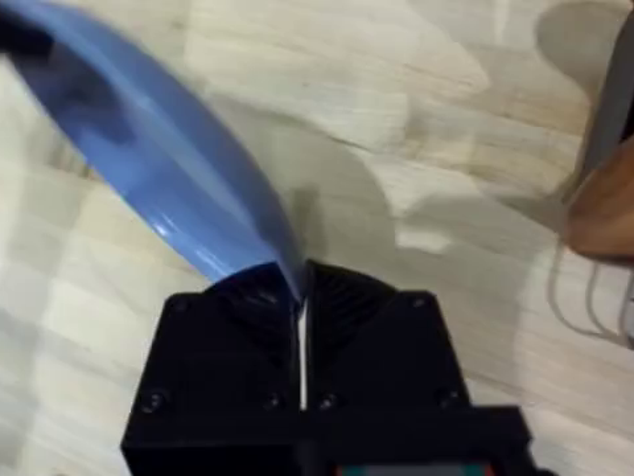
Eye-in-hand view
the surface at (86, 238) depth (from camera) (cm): 37.3
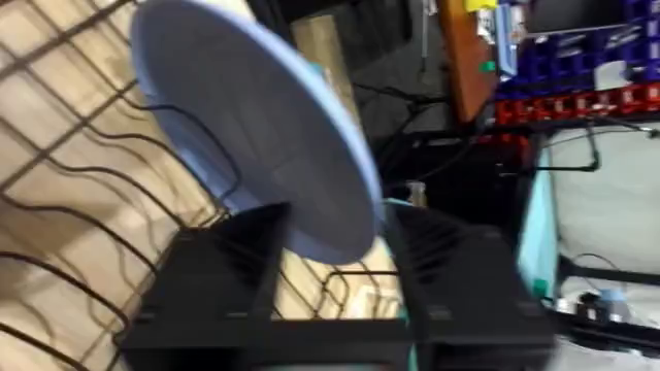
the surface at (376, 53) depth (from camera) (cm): 224.3
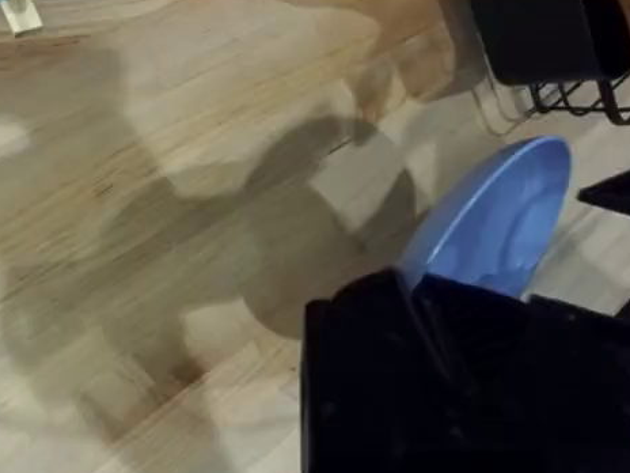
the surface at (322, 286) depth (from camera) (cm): 39.7
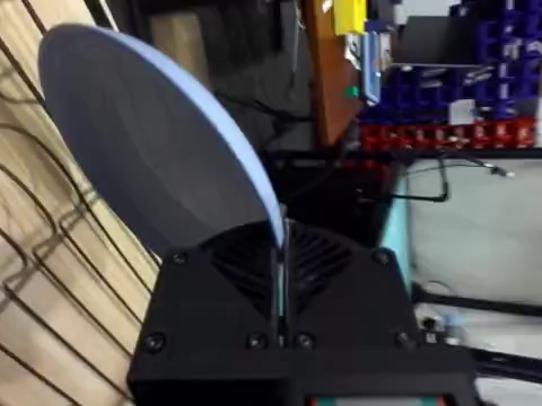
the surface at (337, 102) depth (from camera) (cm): 179.1
